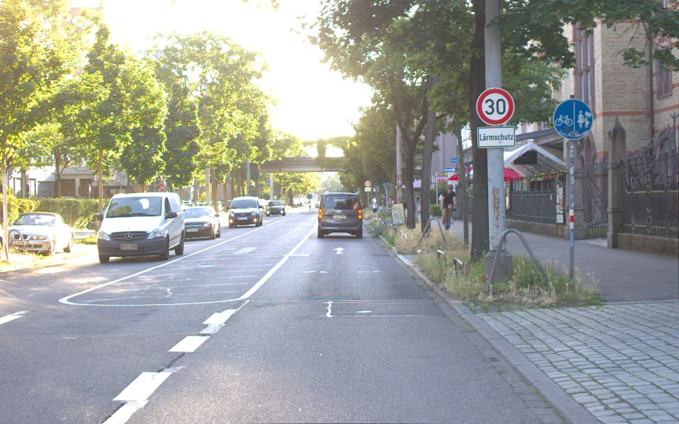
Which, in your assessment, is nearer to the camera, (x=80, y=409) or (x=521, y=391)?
(x=80, y=409)

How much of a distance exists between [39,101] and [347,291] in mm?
18473

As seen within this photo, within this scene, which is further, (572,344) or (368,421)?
(572,344)

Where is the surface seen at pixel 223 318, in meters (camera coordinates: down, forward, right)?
(1.41, 15.55, -1.46)

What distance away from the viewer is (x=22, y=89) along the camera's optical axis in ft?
110

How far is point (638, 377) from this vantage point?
987 cm

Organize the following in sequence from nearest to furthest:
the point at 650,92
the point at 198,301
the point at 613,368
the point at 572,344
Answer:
the point at 613,368
the point at 572,344
the point at 198,301
the point at 650,92

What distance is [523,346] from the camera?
12.1m

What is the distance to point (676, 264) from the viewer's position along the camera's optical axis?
21616 mm

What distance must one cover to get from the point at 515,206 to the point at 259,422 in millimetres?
41146

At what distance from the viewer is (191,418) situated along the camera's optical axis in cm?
837

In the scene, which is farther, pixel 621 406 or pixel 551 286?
pixel 551 286

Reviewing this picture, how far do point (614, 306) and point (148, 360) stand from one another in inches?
267

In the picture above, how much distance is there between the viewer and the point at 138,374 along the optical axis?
10.5 m

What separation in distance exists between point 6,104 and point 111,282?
11.7 meters

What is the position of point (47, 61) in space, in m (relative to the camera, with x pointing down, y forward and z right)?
(-3.97, 33.01, -7.90)

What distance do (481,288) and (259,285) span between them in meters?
4.96

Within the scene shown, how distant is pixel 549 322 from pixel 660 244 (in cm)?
1266

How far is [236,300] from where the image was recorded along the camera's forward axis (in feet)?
59.5

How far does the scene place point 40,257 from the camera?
33722 millimetres

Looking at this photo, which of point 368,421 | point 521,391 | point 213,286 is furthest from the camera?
point 213,286

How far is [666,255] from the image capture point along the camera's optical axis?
949 inches

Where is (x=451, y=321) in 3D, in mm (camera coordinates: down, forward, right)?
(1390, 14971, 1405)
